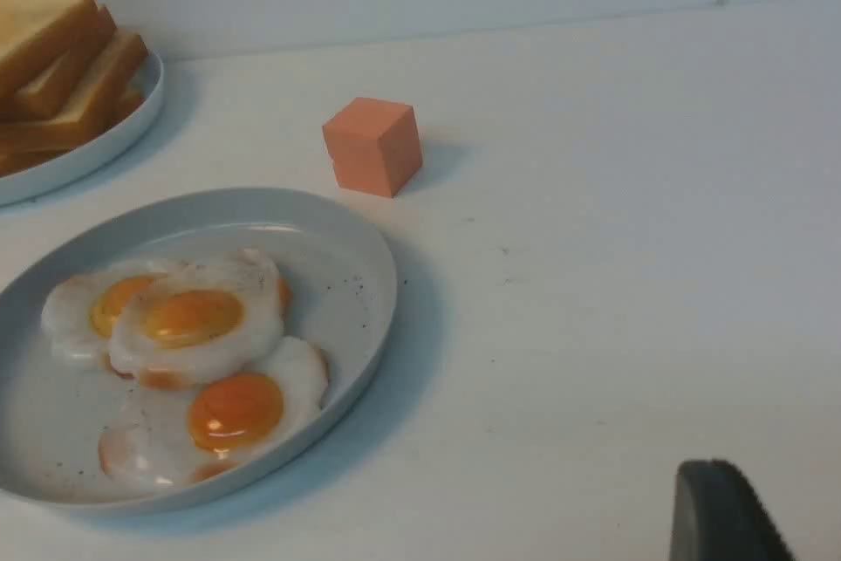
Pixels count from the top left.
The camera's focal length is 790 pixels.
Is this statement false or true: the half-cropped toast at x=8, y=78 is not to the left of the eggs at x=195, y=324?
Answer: false
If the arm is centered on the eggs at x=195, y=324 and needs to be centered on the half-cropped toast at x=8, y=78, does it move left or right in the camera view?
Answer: left
